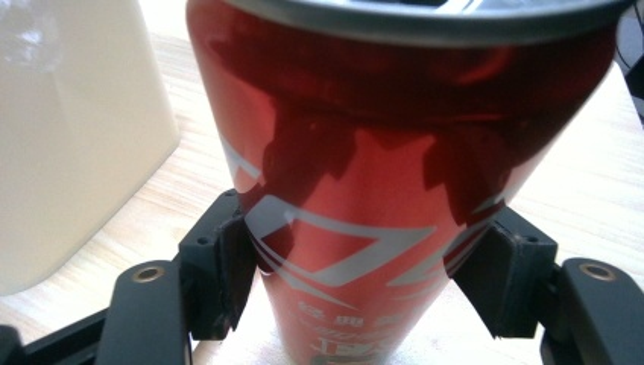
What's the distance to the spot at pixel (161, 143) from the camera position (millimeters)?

210 mm.

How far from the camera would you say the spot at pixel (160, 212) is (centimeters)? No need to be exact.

19 cm.

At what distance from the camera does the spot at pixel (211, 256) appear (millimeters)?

68 mm.

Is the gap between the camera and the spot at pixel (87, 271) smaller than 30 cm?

Yes.

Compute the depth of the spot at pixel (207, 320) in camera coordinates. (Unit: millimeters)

72 mm.

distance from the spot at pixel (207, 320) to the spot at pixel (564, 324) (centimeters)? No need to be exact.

7 cm.

